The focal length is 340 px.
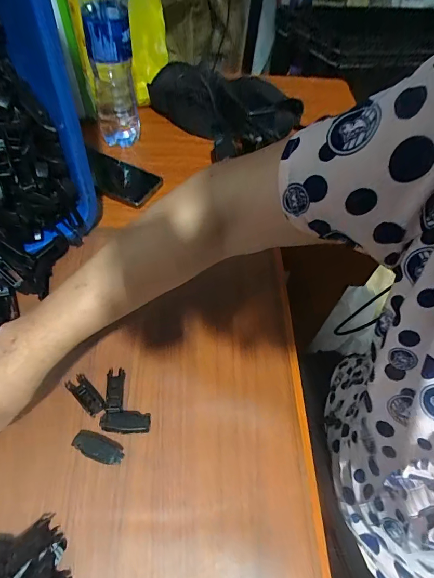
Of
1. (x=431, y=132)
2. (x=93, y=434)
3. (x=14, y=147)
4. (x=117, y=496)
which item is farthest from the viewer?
(x=14, y=147)

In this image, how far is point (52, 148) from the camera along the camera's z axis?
0.421m

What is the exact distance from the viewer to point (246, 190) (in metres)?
0.287

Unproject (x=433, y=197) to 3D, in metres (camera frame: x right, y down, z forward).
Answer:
(0.130, -0.051, 0.234)

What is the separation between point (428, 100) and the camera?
0.217 metres

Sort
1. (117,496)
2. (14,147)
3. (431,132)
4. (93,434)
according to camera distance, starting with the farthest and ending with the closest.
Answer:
(14,147) → (93,434) → (117,496) → (431,132)

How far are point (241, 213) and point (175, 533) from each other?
27.9cm

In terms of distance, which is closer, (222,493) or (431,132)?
(431,132)

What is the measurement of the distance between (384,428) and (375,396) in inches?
1.15

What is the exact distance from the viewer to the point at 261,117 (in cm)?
66.3

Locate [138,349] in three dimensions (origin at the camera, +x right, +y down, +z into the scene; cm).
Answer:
(-8.9, 7.0, 37.3)

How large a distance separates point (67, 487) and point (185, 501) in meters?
0.113

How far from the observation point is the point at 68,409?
12.91 inches

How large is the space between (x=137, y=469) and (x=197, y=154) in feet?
1.772

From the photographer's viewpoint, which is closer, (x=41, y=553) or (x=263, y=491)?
(x=41, y=553)

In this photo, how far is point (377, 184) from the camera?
0.238 m

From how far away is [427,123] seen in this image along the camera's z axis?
217 millimetres

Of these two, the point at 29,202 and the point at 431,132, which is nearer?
the point at 431,132

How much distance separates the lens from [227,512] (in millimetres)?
286

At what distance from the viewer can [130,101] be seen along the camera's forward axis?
612 mm

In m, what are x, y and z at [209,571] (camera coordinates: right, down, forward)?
(-0.007, 0.242, 0.254)

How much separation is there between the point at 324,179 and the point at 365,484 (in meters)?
0.289

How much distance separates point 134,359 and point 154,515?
0.159 meters
